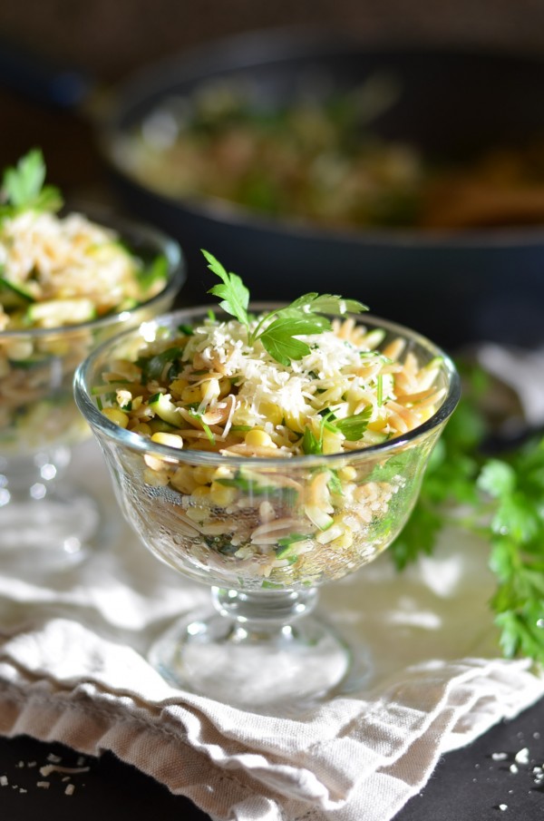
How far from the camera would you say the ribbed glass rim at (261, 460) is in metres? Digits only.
0.356
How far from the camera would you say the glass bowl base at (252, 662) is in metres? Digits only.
0.426
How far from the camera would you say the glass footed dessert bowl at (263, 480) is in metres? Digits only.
0.359
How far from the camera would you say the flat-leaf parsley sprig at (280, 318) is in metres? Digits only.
0.390
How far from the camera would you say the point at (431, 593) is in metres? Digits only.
0.451
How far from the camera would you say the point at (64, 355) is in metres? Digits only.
0.442
